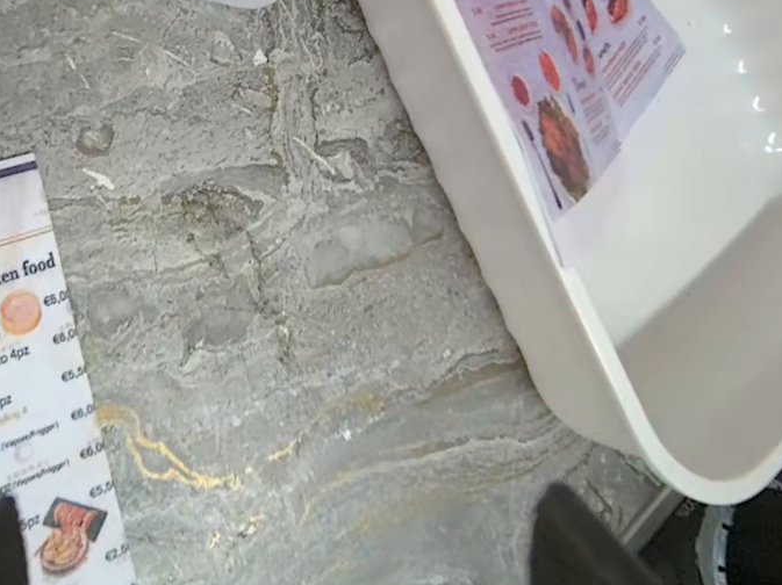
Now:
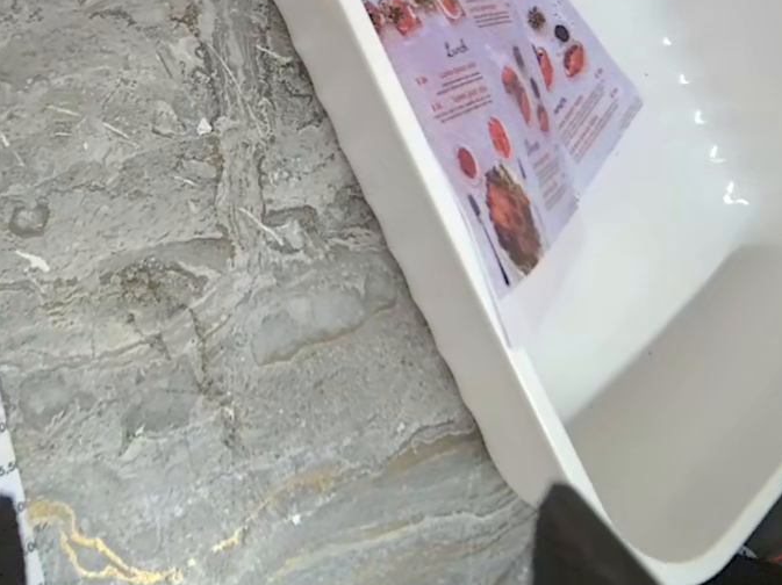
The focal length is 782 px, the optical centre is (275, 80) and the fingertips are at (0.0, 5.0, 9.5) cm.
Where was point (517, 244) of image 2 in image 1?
[568, 172]
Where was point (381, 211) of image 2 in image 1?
[431, 143]
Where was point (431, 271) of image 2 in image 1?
[482, 197]
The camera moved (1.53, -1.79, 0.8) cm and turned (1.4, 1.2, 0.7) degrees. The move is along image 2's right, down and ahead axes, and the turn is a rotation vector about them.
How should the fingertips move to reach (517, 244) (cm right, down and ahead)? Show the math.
Same point in image 1: (568, 172)
Lens distortion: small, but non-square pixels can throw off triangulation
Estimated depth ≈ 33.5 cm
Right of the camera ≈ 10.4 cm
Down from the camera ≈ 6.6 cm
Offset = (right, down, depth) - fingertips = (10.4, 6.6, 33.5) - (0.0, 5.0, 9.5) = (10.4, 1.6, 24.0) cm
Would the fingertips close on that exact spot? no
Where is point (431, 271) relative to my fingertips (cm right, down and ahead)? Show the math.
Same point in image 1: (482, 197)
Lens distortion: small, but non-square pixels can throw off triangulation
Estimated depth ≈ 29.5 cm
Right of the camera ≈ 5.9 cm
Down from the camera ≈ 6.7 cm
Offset = (right, down, depth) - fingertips = (5.9, 6.7, 29.5) - (0.0, 5.0, 9.5) = (5.9, 1.7, 20.0) cm
Would the fingertips close on that exact spot? no
